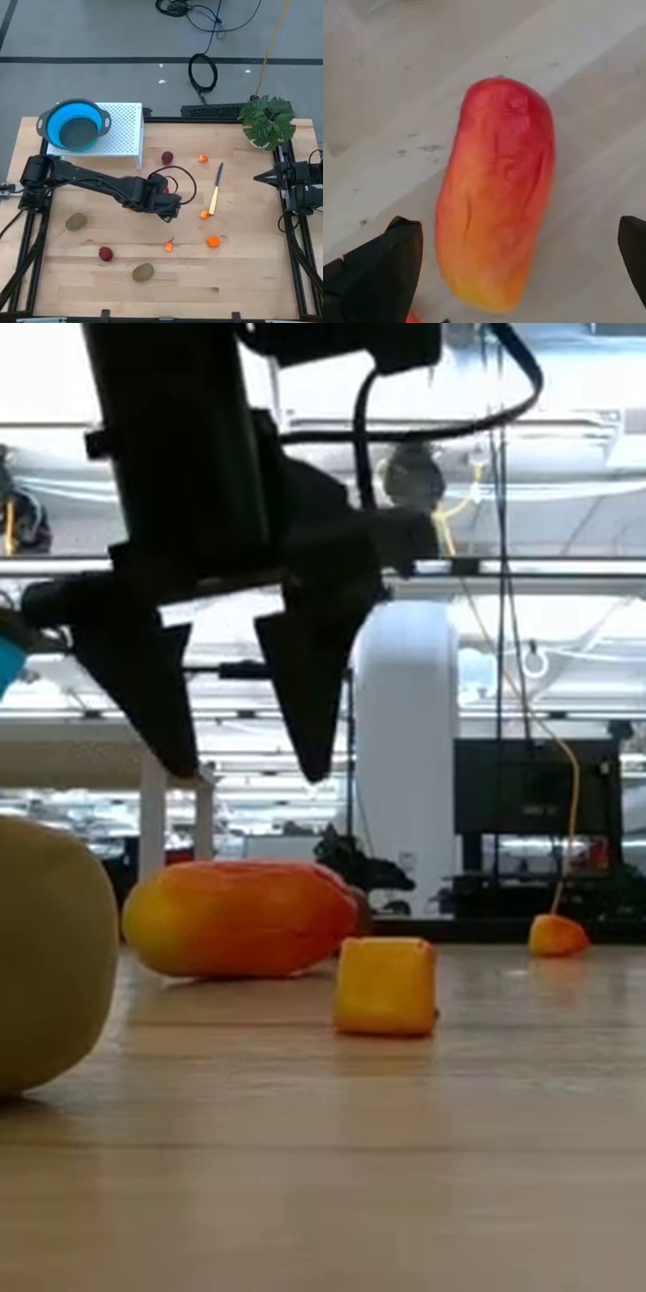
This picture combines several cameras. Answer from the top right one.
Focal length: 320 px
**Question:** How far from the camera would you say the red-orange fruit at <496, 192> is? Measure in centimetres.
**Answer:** The depth is 14.3 centimetres.

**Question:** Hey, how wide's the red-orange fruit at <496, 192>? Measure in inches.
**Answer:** I'd estimate 2.0 inches.

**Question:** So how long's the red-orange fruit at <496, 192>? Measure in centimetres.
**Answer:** 11.1 centimetres or so.

